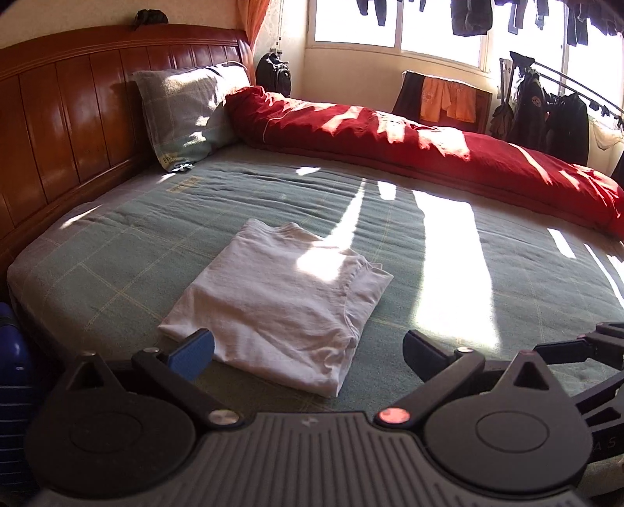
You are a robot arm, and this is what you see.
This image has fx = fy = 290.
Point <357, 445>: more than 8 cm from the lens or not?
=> no
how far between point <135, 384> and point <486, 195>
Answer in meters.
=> The distance is about 0.990 m.
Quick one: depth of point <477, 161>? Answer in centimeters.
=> Looks like 78.8 cm.
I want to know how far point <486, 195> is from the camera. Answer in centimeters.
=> Around 79.7 cm.
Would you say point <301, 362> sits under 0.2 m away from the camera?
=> no
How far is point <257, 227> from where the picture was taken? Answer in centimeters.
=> Around 49.9 cm.
